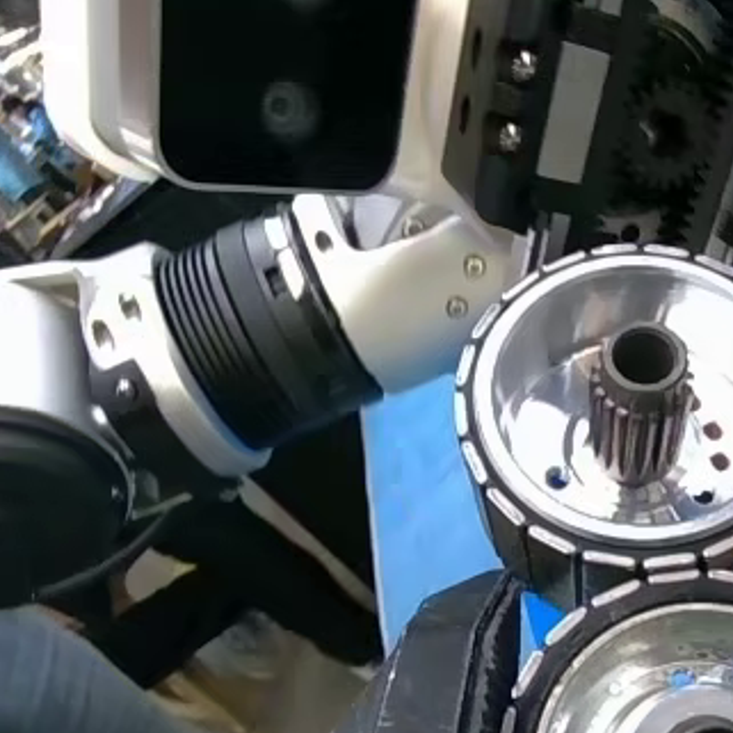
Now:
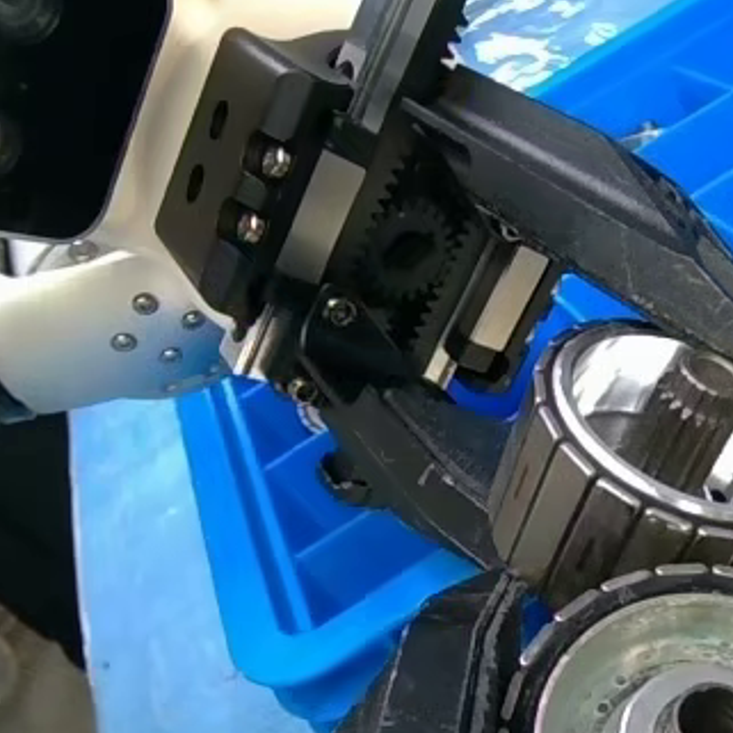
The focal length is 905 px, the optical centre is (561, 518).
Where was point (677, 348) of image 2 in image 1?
moved
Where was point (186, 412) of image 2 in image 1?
hidden
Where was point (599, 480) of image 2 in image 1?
moved
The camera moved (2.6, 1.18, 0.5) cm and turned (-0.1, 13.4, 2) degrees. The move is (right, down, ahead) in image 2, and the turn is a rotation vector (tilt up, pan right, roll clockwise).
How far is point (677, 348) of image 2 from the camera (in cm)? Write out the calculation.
In image 1: it moved, so can't triangulate
Depth ≈ 11.0 cm
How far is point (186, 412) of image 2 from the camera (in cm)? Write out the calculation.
In image 1: hidden, so can't triangulate
Depth ≈ 27.5 cm
